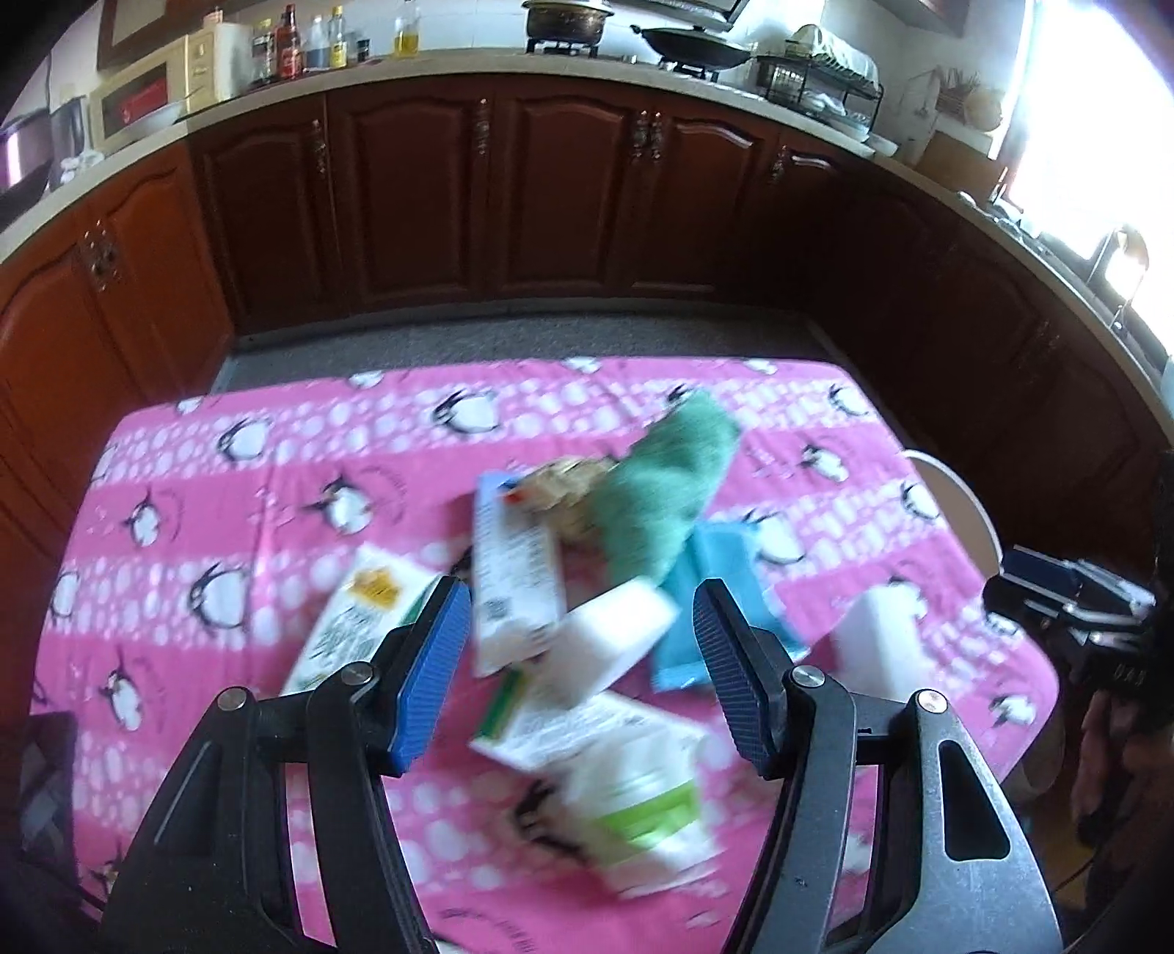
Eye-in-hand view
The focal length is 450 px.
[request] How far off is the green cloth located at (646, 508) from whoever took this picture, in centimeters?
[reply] about 23 cm
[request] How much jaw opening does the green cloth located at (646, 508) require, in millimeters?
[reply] about 55 mm
